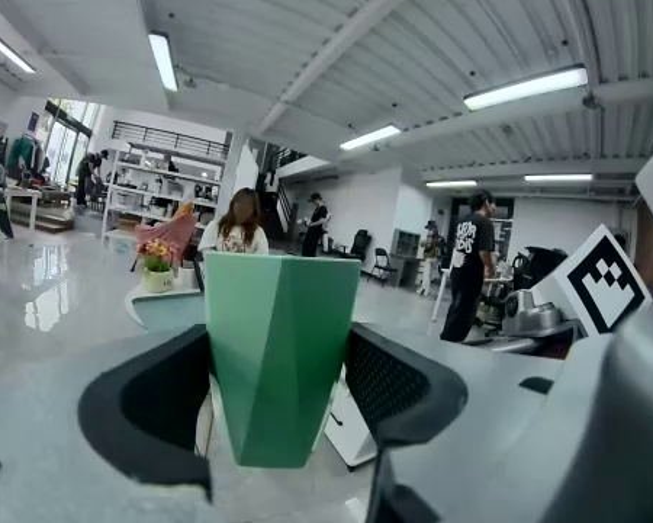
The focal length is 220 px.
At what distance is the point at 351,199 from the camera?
5.771 metres

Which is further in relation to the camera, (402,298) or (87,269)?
(402,298)

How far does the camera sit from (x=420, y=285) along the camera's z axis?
5.152 metres

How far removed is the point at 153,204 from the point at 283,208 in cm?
351.5

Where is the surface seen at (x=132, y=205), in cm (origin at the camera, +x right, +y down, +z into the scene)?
(-320.9, -83.3, 268.2)

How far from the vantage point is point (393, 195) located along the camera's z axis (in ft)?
16.296

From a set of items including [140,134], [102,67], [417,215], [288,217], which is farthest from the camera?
[288,217]

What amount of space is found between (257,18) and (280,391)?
2612mm

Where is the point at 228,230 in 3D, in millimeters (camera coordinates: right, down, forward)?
(-661, -201, 1377)

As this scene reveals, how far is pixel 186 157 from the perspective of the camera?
3.091 meters

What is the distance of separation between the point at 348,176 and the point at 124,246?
5.451 metres

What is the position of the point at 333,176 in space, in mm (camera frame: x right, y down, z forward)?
(245, -2387, 5965)

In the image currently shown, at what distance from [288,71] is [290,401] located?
3.137m

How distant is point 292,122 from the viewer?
348.2 centimetres

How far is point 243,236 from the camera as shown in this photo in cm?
141.4

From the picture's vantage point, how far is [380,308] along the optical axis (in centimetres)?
334.7

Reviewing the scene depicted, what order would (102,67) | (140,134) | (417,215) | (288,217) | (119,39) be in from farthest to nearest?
(288,217), (417,215), (140,134), (102,67), (119,39)

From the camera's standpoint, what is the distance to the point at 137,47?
1168mm

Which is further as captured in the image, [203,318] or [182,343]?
[203,318]

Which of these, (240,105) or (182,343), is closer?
(182,343)

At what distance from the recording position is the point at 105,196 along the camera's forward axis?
2481 millimetres

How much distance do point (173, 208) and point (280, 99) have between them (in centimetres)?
253.0

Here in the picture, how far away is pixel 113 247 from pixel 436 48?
4.871 metres
